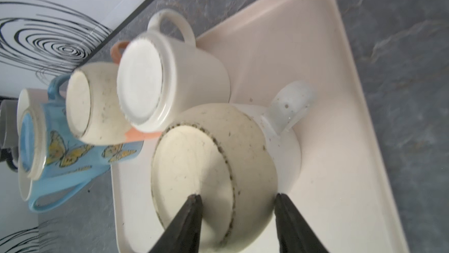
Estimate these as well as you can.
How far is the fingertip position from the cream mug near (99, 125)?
Around 6 inches

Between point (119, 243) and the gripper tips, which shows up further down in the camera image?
Point (119, 243)

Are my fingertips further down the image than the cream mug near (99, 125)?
Yes

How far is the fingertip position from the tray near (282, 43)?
Around 5 inches

